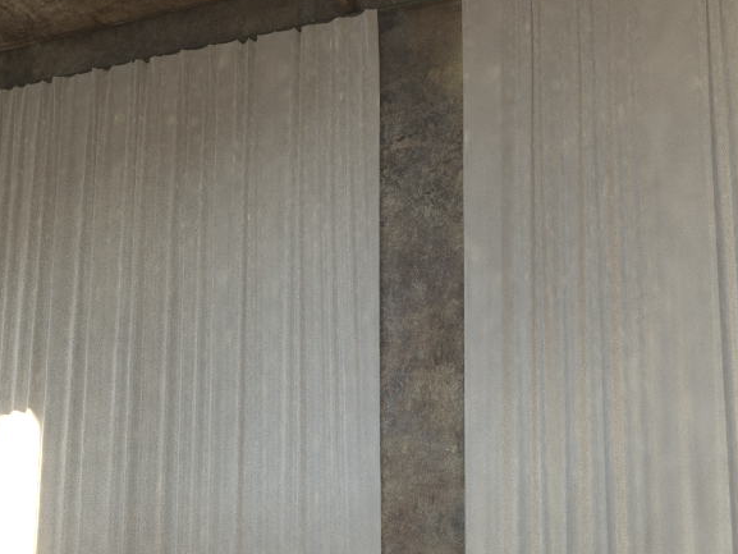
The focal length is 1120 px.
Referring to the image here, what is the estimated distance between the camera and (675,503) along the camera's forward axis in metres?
10.2

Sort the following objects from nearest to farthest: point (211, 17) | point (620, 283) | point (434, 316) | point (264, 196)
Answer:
point (620, 283)
point (434, 316)
point (264, 196)
point (211, 17)

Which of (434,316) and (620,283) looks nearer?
(620,283)

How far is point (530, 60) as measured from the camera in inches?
490

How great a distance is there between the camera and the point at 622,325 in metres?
11.1

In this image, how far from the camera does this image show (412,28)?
1337 cm

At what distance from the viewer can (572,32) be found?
12.4 m

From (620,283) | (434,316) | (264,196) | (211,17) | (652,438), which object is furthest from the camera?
(211,17)

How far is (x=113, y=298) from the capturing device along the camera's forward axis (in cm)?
1334

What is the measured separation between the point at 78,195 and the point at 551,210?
5803 millimetres

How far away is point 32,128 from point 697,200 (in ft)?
26.7

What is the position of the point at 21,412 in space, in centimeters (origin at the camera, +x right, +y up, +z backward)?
(-408, -158, -1324)

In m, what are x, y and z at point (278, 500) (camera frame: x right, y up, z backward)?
(-0.96, -2.33, -11.68)

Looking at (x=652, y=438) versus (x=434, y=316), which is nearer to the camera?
(x=652, y=438)

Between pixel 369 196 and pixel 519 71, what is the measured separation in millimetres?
2049

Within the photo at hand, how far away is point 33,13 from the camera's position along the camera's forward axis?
14.7 meters

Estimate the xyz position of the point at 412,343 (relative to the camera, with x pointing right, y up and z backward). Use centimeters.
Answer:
(46, -70, -1198)

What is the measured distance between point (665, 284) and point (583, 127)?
198cm

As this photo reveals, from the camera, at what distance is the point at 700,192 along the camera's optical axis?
11.3 meters

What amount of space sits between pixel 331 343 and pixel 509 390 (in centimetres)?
204

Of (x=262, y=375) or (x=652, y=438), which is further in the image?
(x=262, y=375)

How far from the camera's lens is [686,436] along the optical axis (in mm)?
10463

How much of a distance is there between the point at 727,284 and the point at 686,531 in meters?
2.40
